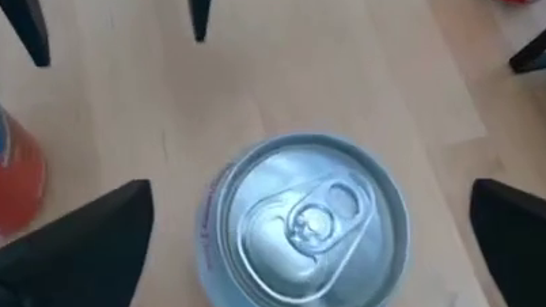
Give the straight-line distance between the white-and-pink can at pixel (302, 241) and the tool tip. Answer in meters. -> 0.024 m
